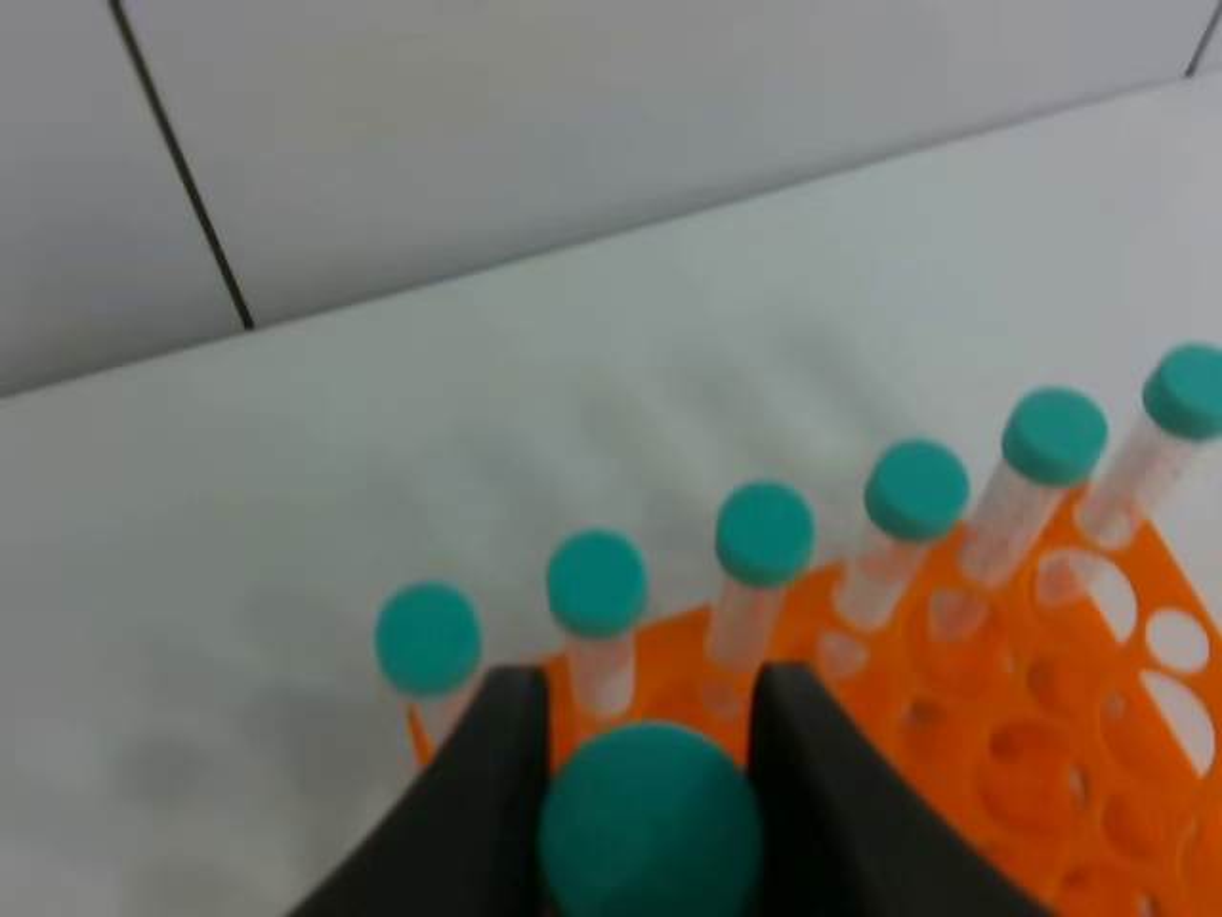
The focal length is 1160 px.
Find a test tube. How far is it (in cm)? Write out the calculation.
Location: (426, 639)
Endpoints: (394, 685), (479, 627)
Apparent span = sqrt((479 - 394)**2 + (685 - 627)**2) = 103 px
Real span ~ 2.0 cm
Depth = focal length * real span / apparent span = 1160 * 2.0 / 103 = 22.5 cm
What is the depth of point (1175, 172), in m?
0.465
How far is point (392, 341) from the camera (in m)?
0.411
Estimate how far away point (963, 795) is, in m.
0.297
